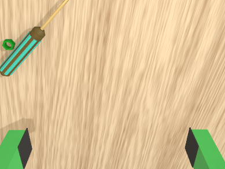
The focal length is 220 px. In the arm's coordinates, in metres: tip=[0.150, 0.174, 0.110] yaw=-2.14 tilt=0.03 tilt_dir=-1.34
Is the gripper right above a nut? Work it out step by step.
Nut: pixel (6, 46)
Going straight down, the gripper lands at: (107, 66)
Error right in the picture ≈ -0.098 m
Error up in the picture ≈ 0.023 m
Picture right, in the arm's axes = (cos(yaw), sin(yaw)) = (cos(-2.14), sin(-2.14)) = (-0.539, -0.842)
Picture up, in the arm's axes = (-sin(yaw), cos(yaw)) = (0.842, -0.539)
Move = error right × picture right + error up × picture up = -0.098 × (-0.539, -0.842) + 0.023 × (0.842, -0.539) = (0.072, 0.070) m
New position = tip + move = (0.150, 0.174) + (0.072, 0.070) = (0.222, 0.244) m
Distance to move = √(0.072² + 0.070²) = 0.100 m
Lined up (within 0.02 m)? 0.100 ≥ 0.02, so no
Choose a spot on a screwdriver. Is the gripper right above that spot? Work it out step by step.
Screwdriver: pixel (27, 45)
Going straight down, the gripper lands at: (107, 66)
Error right in the picture ≈ -0.075 m
Error up in the picture ≈ 0.028 m
Picture right, in the arm's axes = (cos(yaw), sin(yaw)) = (cos(-2.14), sin(-2.14)) = (-0.539, -0.842)
Picture up, in the arm's axes = (-sin(yaw), cos(yaw)) = (0.842, -0.539)
Move = error right × picture right + error up × picture up = -0.075 × (-0.539, -0.842) + 0.028 × (0.842, -0.539) = (0.064, 0.048) m
New position = tip + move = (0.150, 0.174) + (0.064, 0.048) = (0.214, 0.222) m
Distance to move = √(0.064² + 0.048²) = 0.080 m
Lined up (within 0.02 m)? 0.080 ≥ 0.02, so no
